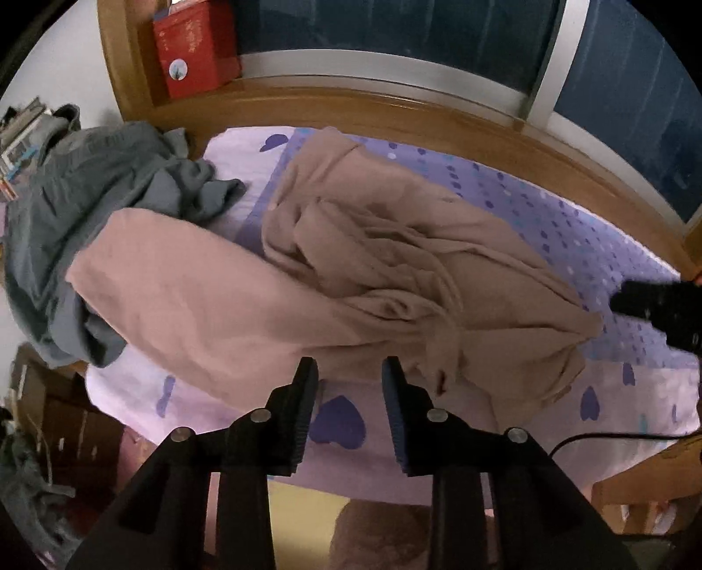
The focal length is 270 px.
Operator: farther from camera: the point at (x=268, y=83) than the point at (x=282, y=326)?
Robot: yes
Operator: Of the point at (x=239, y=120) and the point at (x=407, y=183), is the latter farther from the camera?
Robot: no
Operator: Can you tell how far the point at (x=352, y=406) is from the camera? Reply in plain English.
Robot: The point at (x=352, y=406) is at a depth of 187 mm.
